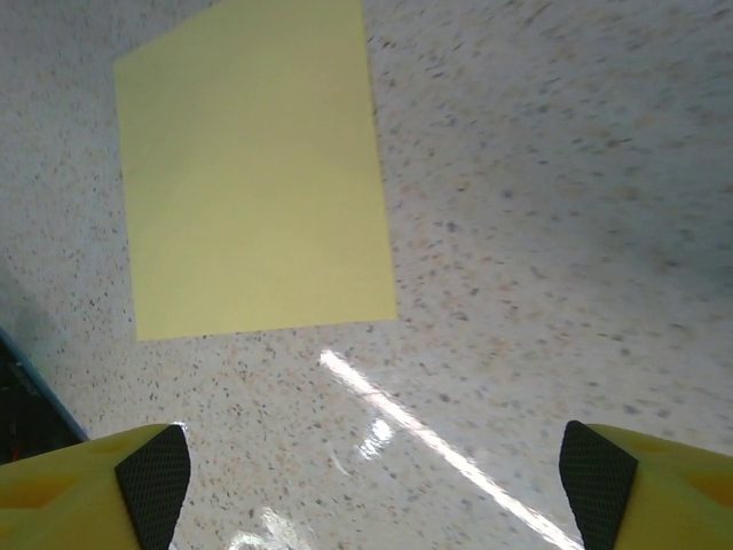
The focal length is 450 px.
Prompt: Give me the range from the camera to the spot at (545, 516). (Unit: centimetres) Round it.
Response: 18 cm or so.

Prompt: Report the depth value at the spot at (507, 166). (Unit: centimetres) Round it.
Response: It's roughly 18 cm from the lens.

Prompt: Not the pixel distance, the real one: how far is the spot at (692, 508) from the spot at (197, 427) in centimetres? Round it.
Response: Straight line: 26 cm.

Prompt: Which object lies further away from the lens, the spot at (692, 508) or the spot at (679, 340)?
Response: The spot at (679, 340) is the more distant one.

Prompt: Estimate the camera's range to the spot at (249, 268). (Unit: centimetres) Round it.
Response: Looks like 25 cm.

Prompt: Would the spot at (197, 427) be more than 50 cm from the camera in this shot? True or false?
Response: false

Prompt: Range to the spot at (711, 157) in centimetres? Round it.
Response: Somewhere near 15 cm.

